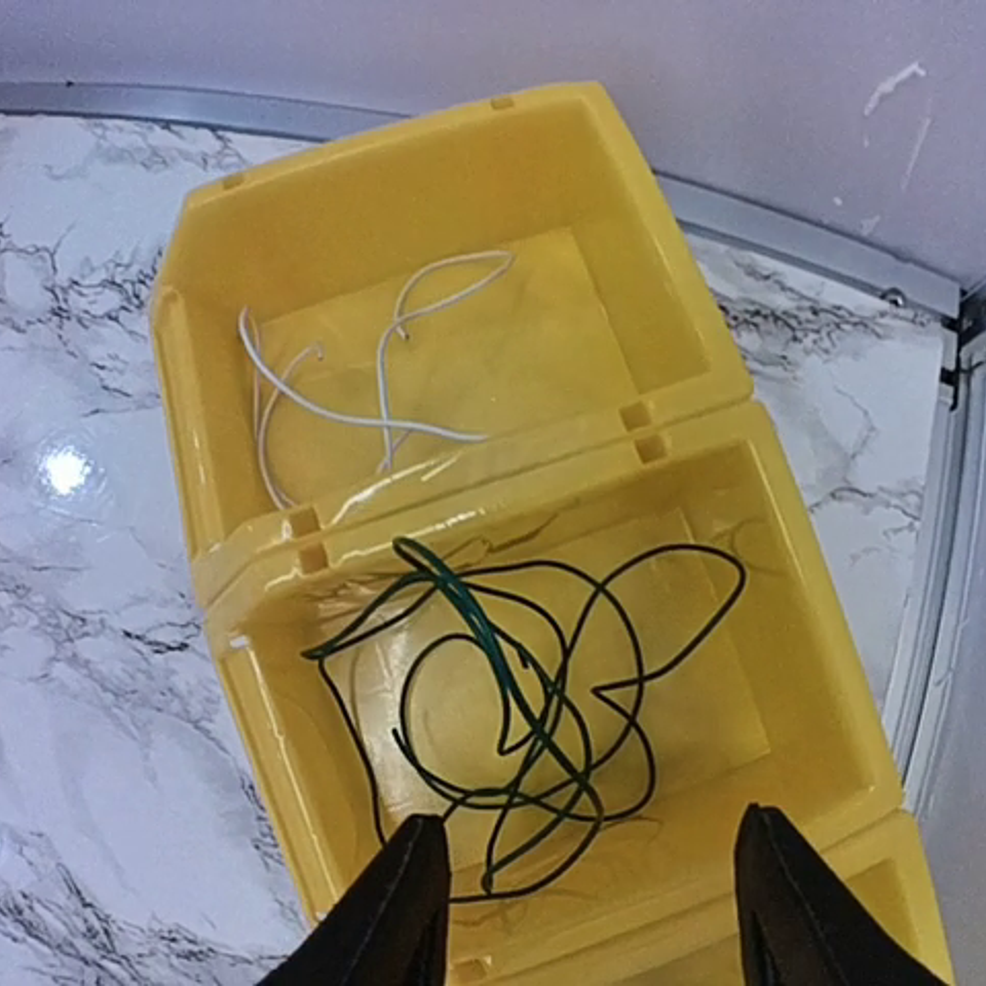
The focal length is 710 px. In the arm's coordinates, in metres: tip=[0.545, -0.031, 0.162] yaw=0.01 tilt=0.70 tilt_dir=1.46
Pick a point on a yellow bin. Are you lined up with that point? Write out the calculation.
Yellow bin: pixel (767, 719)
Going straight down, the gripper lands at: (551, 743)
Error right in the image ≈ 0.075 m
Error up in the image ≈ 0.005 m
Image right, in the arm's axes = (cos(yaw), sin(yaw)) = (cos(0.01), sin(0.01)) = (1.000, 0.010)
Image up, in the arm's axes = (-sin(yaw), cos(yaw)) = (-0.010, 1.000)
Move = error right · image right + error up · image up = 0.075 · (1.000, 0.010) + 0.005 · (-0.010, 1.000) = (0.075, 0.006) m
Goal = tip + move = (0.545, -0.031) + (0.075, 0.006) = (0.620, -0.025) m
Distance to move = √(0.075² + 0.006²) = 0.075 m
Lined up (within 0.02 m)? 0.075 ≥ 0.02, so no
